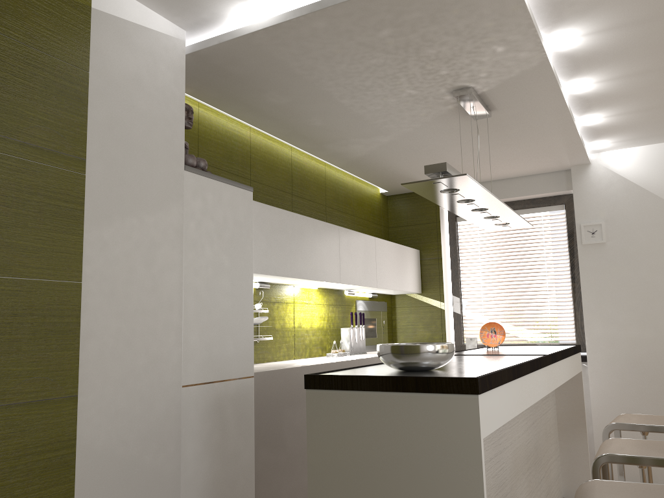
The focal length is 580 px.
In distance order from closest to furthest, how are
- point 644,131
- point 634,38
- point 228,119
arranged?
point 634,38 < point 228,119 < point 644,131

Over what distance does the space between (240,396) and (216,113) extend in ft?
5.94

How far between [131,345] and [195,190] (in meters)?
0.81

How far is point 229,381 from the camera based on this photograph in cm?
285

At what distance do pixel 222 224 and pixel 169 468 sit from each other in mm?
1162

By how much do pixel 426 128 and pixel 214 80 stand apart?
5.12ft

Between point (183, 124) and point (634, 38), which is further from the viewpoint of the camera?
point (634, 38)

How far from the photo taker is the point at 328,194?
16.1 feet

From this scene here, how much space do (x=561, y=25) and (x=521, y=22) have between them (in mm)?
345

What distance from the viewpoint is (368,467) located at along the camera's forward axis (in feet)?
6.59

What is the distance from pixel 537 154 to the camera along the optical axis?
184 inches

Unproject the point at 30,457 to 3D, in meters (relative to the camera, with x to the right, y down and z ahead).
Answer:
(-1.01, 0.70, 1.92)

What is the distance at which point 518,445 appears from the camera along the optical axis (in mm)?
3188

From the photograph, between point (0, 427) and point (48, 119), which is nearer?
point (0, 427)

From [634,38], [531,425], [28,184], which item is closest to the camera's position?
[28,184]

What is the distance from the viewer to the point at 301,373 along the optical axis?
3.44m

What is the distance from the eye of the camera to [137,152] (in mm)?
2451

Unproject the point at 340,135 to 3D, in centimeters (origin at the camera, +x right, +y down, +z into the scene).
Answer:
(6, -81, 409)

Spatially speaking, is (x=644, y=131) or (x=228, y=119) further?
(x=644, y=131)

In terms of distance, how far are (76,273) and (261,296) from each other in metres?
1.87

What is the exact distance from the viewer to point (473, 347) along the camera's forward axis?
543cm

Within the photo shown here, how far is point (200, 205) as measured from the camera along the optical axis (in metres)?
2.78

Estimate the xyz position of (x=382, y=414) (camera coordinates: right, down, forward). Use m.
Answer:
(0.18, 0.57, 2.00)
